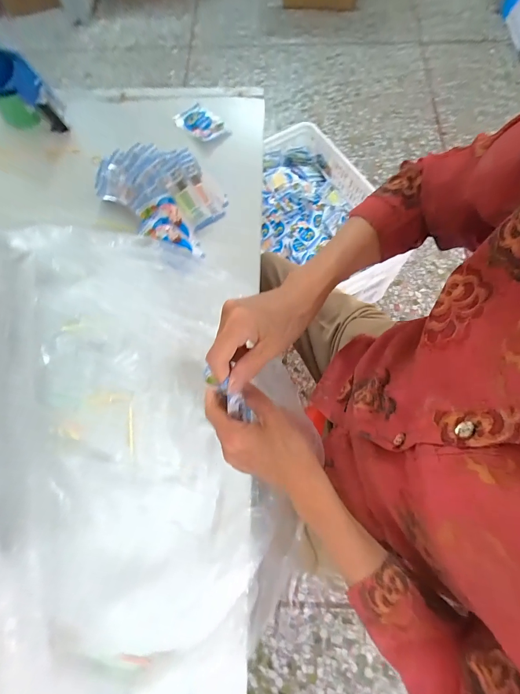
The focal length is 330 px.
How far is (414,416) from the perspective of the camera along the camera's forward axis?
29.6cm

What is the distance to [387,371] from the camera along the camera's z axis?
0.357 metres

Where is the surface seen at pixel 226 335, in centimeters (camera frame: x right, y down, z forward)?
(-2.9, -1.0, 28.8)

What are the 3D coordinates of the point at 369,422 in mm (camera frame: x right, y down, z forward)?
(110, 75, 331)

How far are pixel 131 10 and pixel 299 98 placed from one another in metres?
0.974

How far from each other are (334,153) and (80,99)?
2.455 ft

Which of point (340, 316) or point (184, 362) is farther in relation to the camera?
point (340, 316)

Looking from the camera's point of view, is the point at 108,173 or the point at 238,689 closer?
the point at 238,689

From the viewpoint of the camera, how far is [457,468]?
23.2 cm

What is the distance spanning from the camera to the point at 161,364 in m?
0.450

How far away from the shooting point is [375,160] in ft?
4.893

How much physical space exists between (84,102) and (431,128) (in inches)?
61.31

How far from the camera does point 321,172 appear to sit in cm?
116.3

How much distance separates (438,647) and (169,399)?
359mm

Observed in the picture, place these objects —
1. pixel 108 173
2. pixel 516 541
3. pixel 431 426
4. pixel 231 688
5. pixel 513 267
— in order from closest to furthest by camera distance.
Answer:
pixel 516 541, pixel 513 267, pixel 431 426, pixel 231 688, pixel 108 173

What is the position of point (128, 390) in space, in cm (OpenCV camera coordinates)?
(-18.1, 5.9, 45.3)

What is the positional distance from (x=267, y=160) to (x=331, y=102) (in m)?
0.857

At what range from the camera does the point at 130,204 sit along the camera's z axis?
0.539 metres

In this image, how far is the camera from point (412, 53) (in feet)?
5.892

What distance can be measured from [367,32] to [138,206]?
92.32 inches

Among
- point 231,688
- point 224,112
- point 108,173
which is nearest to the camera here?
point 231,688

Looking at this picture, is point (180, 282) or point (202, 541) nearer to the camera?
point (202, 541)

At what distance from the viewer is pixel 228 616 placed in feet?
1.205
